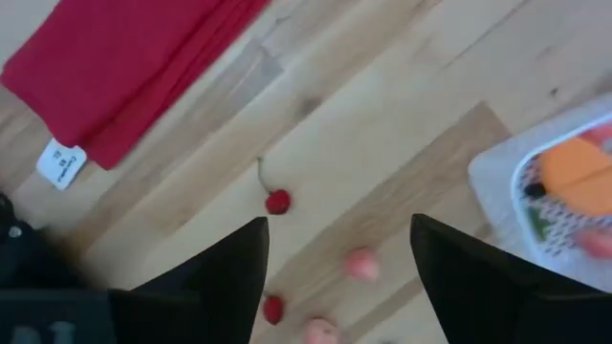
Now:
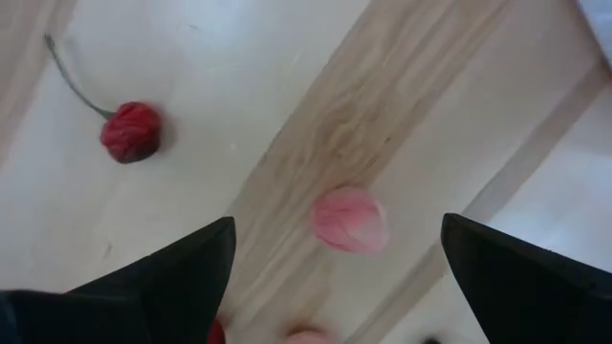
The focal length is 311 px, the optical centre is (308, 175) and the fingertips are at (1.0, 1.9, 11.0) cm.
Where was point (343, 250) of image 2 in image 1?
[355, 277]
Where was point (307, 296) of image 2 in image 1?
[331, 298]
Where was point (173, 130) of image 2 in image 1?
[293, 204]
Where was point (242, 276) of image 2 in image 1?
[298, 281]
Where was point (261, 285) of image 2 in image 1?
[307, 288]
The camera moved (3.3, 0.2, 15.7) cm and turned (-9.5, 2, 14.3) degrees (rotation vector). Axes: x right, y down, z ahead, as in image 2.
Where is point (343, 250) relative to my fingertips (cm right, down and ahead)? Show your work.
In image 1: (355, 277)
Lens distortion: small
With the camera's turn undone = (355, 277) rotated by (9.5, -2, -14.3) degrees = (359, 210)
Shift in y = 210 − 250 = -40 px
Pixels from centre = 210 − 175 = 35 px
Depth = (focal length × move down − pixels from centre × move ahead) ÷ shift = (311 × 0.2 − 35 × 15.7) ÷ (-40) = (62.2 − 549.5) ÷ (-40) = -487.3 ÷ (-40) = 12.2 cm
Right of the camera = (x − centre x) × depth ÷ focal length = (343 − 308) × 12.2 ÷ 311 = 1.4 cm
Down from the camera = (y − centre y) × depth ÷ focal length = (250 − 175) × 12.2 ÷ 311 = 2.9 cm
Offset = (right, down, depth) − fingertips = (1.4, 2.9, 12.2) − (1.0, 1.9, 11.0) = (0.4, 1.0, 1.2) cm
Between the fingers? maybe
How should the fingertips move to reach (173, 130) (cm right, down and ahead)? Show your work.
In image 1: (293, 204)
Lens distortion: small
With the camera's turn undone = (293, 204) rotated by (9.5, -2, -14.3) degrees = (283, 157)
Shift in x = 283 − 173 = 110 px
Pixels from centre = 283 − 308 = -25 px
Depth = (focal length × move right − pixels from centre × move ahead) ÷ shift = (311 × 3.3 − (-25) × 15.7) ÷ 110 = (1026.3 − (-392.5)) ÷ 110 = 1418.8 ÷ 110 = 12.9 cm
Right of the camera = (x − centre x) × depth ÷ focal length = (173 − 308) × 12.9 ÷ 311 = -5.6 cm
Down from the camera = (y − centre y) × depth ÷ focal length = (130 − 175) × 12.9 ÷ 311 = -1.9 cm
Offset = (right, down, depth) − fingertips = (-5.6, -1.9, 12.9) − (1.0, 1.9, 11.0) = (-6.6, -3.8, 1.9) cm
Between the fingers? no
